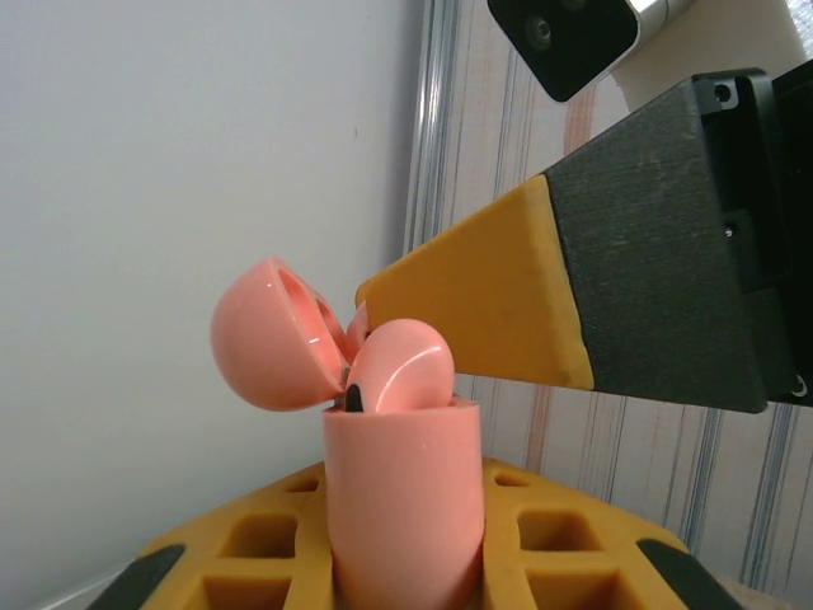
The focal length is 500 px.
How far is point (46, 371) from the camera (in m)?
0.50
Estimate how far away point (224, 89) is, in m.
0.61
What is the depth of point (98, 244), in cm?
52.4
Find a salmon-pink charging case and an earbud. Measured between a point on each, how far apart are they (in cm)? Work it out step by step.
Salmon-pink charging case: pixel (281, 348), depth ≈ 6.8 cm
Earbud: pixel (402, 371), depth ≈ 6.9 cm
Difference in the image plane ≈ 1.7 cm
Depth difference = 6.9 - 6.8 = 0.1 cm
Total distance = √(difference in the image plane² + depth difference²) = √(1.7² + 0.1²) = 1.7 cm
